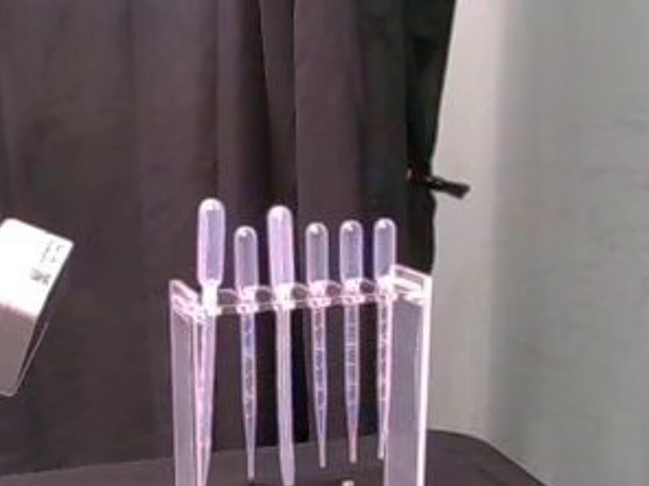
How far off is the spot at [49, 432] from the spot at [222, 42] (mm)? Roughly 605 mm in a straight line.
the depth at the spot at [479, 467] (mm)? Looks like 725 mm.
Is the spot at [266, 301] or the spot at [299, 64] the nearer one? The spot at [266, 301], it seems.
